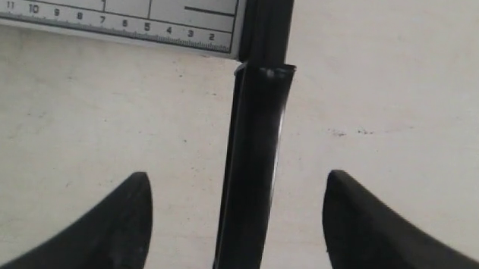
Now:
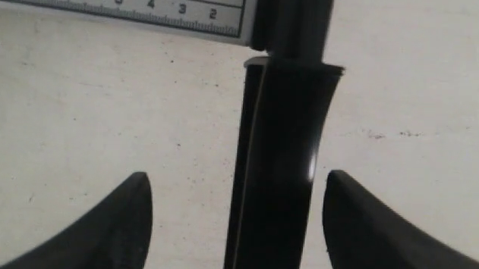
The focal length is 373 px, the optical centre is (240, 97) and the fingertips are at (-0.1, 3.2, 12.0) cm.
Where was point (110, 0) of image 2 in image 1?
[141, 28]
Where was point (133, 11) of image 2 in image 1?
[156, 35]
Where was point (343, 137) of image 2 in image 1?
[313, 135]
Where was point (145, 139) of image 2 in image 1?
[159, 136]
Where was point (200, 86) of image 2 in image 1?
[202, 94]
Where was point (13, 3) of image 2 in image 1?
[74, 30]
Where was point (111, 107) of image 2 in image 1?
[133, 111]
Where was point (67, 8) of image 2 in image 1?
[112, 34]
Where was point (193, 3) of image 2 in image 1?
[198, 30]
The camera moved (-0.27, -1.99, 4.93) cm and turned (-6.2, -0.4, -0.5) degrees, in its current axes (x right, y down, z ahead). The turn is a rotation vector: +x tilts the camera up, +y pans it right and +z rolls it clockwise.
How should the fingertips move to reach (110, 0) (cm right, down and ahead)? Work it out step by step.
In image 1: (141, 28)
Lens distortion: small
With the camera's turn undone = (141, 28) rotated by (6.2, 0.4, 0.5) degrees = (142, -15)
Parallax in x = 142 - 110 = 32 px
Pixels from centre = 142 - 240 = -98 px
Depth = (focal length * move right - pixels from centre * move ahead) / parallax = (373 * (-0.27) - (-98) * 4.93) / 32 = (-100.71 - (-483.14)) / 32 = 382.43 / 32 = 12.0 cm
Right of the camera = (x - centre x) * depth / focal length = (110 - 240) * 12.0 / 373 = -4.2 cm
Down from the camera = (y - centre y) * depth / focal length = (0 - 97) * 12.0 / 373 = -3.1 cm
From the fingertips = (right, down, depth) - fingertips = (-4.2, -3.1, 12.0) - (-0.1, 3.2, 12.0) = (-4.1, -6.3, 0.0) cm
Would closing now pinch that exact spot? no
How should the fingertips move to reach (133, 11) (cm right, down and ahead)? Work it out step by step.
In image 1: (156, 35)
Lens distortion: small
With the camera's turn undone = (156, 35) rotated by (6.2, 0.4, 0.5) degrees = (157, -8)
Parallax in x = 157 - 133 = 24 px
Pixels from centre = 157 - 240 = -83 px
Depth = (focal length * move right - pixels from centre * move ahead) / parallax = (373 * (-0.27) - (-83) * 4.93) / 24 = (-100.71 - (-409.19)) / 24 = 308.48 / 24 = 12.9 cm
Right of the camera = (x - centre x) * depth / focal length = (133 - 240) * 12.9 / 373 = -3.7 cm
Down from the camera = (y - centre y) * depth / focal length = (11 - 97) * 12.9 / 373 = -3.0 cm
From the fingertips = (right, down, depth) - fingertips = (-3.7, -3.0, 12.9) - (-0.1, 3.2, 12.0) = (-3.6, -6.2, 0.9) cm
Would closing now pinch that exact spot? no
